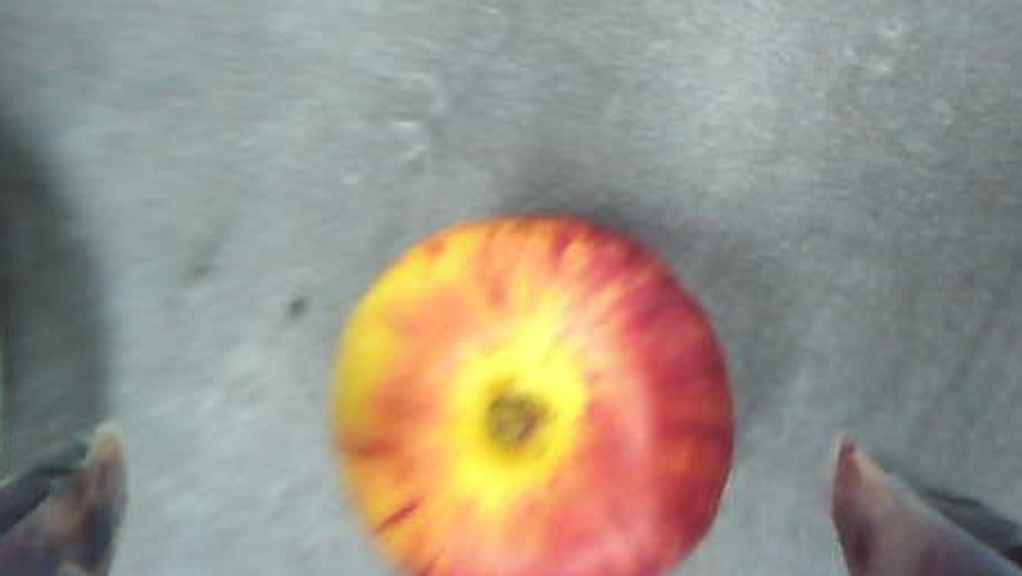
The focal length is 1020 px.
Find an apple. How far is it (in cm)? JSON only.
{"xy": [535, 416], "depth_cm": 16.1}
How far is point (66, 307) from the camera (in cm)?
23.4
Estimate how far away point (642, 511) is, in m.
0.156
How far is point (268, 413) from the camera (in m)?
0.226
